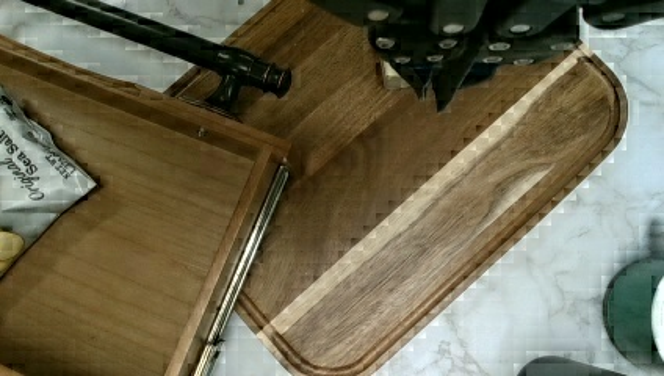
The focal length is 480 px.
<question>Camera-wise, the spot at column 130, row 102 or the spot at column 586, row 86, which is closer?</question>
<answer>spot at column 130, row 102</answer>
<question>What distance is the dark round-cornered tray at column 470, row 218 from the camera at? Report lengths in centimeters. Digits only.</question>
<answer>42.2</answer>
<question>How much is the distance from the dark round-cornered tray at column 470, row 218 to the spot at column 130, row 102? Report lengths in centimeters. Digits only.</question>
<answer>29.1</answer>
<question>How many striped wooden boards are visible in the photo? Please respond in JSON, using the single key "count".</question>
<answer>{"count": 1}</answer>
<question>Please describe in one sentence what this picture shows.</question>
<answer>A black gripper is positioned above a striped wooden board on a pale marbled surface, beside a wooden drawer that has a black handle and contains a packet labelled "Sea Salt".</answer>
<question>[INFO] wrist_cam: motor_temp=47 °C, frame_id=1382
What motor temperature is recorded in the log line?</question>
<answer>The recorded motor temperature is 47 °C.</answer>
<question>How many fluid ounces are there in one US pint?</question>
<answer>16 US fluid ounces</answer>
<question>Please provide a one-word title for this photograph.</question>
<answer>Woodwork</answer>
